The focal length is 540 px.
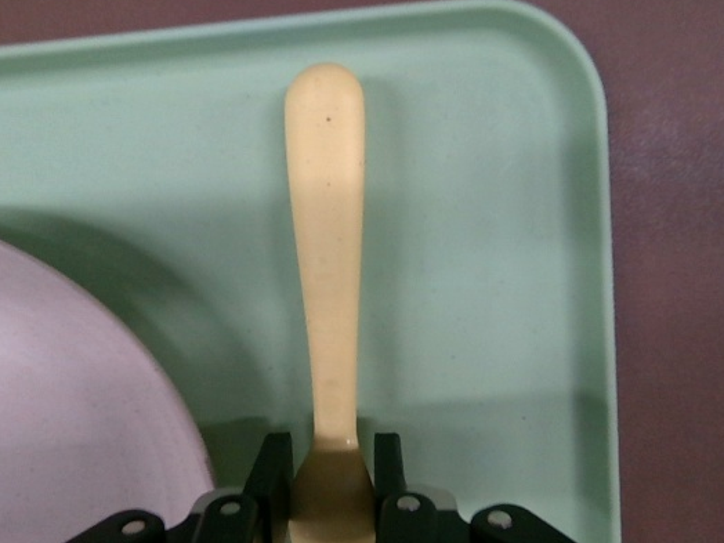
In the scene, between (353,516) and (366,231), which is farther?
(366,231)

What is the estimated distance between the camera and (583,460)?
17.1 cm

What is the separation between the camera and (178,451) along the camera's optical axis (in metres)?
0.165

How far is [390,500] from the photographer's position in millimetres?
119

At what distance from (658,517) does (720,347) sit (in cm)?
6.0

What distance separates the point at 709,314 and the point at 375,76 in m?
0.128

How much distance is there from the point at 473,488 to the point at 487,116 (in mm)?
118

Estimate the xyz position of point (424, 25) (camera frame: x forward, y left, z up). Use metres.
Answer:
(0.155, -0.018, 0.072)

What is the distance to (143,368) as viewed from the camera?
161 mm

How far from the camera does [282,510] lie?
0.141 m

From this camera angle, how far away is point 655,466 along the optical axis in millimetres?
173

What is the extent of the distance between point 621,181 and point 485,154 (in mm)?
43

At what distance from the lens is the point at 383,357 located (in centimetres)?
16.9

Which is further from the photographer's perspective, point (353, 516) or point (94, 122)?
point (94, 122)

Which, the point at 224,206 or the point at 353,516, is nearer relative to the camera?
the point at 353,516

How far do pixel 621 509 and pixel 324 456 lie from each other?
0.104 metres

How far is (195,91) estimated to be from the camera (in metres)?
0.163

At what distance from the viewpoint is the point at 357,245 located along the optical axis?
0.141 metres

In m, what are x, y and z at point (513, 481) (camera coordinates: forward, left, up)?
(0.173, -0.049, -0.068)

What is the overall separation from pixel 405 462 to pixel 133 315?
0.326 ft

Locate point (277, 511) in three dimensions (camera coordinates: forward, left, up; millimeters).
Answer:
(135, 21, -61)
